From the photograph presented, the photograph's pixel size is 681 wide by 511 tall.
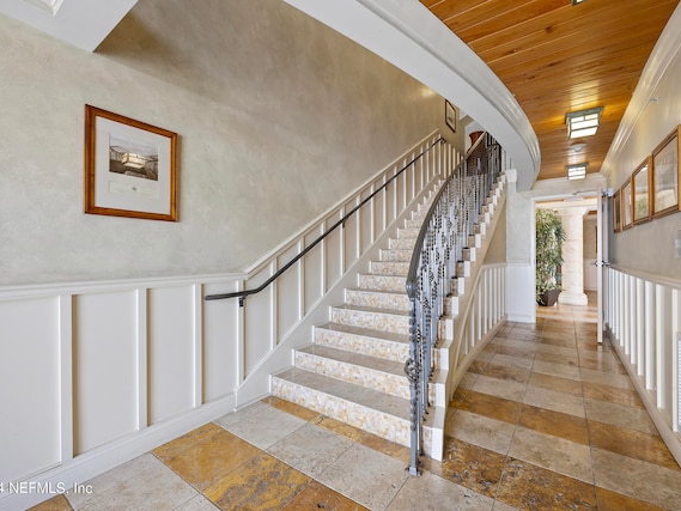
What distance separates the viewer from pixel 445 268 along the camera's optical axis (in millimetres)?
2759

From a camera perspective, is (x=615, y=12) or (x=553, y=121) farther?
(x=553, y=121)

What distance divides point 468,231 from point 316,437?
8.79 feet

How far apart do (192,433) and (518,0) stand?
119 inches

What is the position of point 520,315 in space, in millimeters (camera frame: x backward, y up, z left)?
(-5221, -970, -2902)

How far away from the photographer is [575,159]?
13.9ft

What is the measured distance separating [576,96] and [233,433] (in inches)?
140

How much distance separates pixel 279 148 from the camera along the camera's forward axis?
2.75 m

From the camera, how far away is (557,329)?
15.6 ft

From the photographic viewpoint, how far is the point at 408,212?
15.0 feet

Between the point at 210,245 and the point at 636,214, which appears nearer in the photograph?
the point at 210,245

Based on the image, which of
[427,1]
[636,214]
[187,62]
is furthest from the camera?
[636,214]

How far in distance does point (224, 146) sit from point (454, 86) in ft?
5.32

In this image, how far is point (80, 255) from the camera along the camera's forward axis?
1.67m

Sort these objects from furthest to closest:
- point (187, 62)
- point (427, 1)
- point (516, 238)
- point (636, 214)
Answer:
1. point (516, 238)
2. point (636, 214)
3. point (187, 62)
4. point (427, 1)

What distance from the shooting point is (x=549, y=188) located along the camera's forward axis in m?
5.09

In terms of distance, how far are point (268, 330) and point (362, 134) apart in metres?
2.45

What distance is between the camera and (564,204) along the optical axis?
22.4 ft

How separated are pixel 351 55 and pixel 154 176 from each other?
9.12 ft

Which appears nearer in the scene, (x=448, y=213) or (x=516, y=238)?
(x=448, y=213)

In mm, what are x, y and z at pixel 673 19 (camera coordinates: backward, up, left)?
(-1671, 1222, -1727)

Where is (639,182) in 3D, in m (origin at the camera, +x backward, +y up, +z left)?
(-2.73, 0.62, -2.54)

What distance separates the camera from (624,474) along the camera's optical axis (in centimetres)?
165
